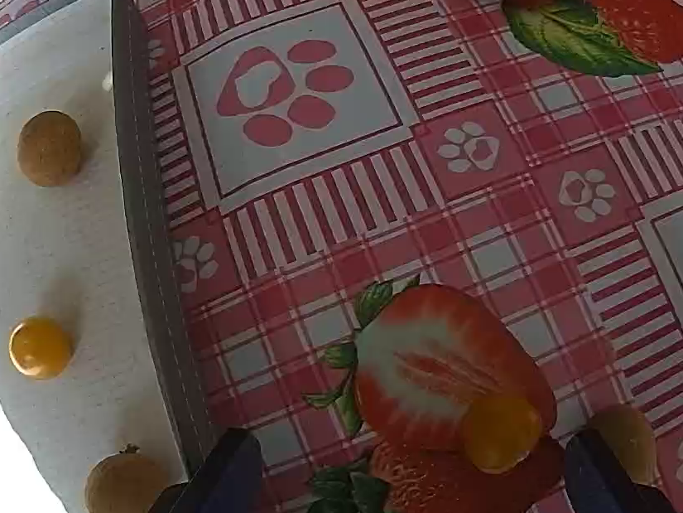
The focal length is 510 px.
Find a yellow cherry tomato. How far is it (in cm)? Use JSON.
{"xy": [500, 424], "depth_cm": 12.9}
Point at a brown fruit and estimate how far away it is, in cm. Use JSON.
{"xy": [50, 152], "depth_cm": 13.7}
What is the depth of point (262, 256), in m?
0.151
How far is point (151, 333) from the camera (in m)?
0.115
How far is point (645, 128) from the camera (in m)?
0.159
